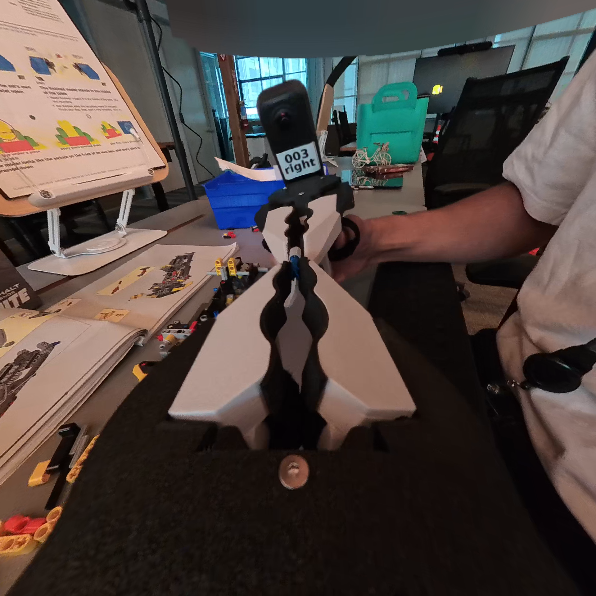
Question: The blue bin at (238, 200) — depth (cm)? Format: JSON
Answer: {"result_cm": 55.2}

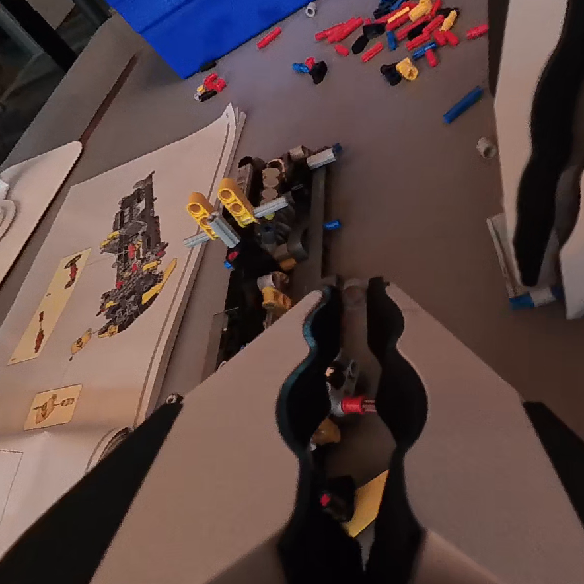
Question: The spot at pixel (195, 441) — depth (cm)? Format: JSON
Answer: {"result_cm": 8.8}

